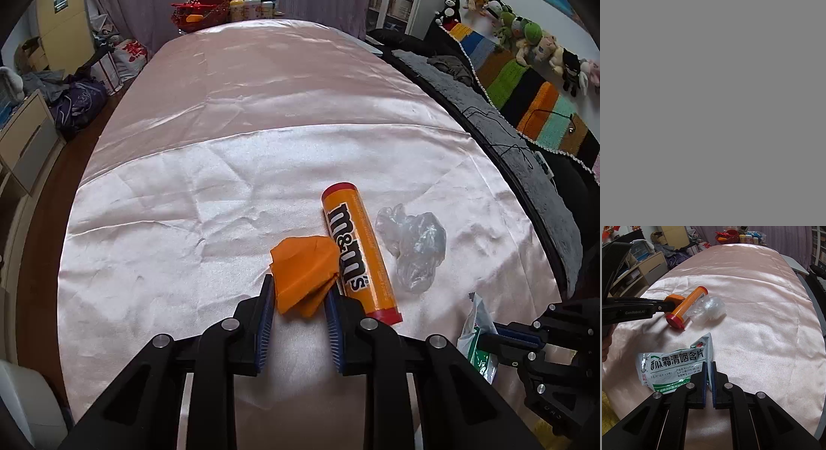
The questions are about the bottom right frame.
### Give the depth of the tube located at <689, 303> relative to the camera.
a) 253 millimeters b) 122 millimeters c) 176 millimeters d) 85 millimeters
c

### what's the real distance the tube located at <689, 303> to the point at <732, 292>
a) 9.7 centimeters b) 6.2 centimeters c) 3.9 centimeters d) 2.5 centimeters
a

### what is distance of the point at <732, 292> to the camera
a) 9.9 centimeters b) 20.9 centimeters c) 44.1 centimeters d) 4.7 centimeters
b

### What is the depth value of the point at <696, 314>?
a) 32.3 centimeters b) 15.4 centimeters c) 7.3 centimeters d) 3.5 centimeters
b

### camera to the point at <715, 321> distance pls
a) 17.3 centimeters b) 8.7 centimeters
a

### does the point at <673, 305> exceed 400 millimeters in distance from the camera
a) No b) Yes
a

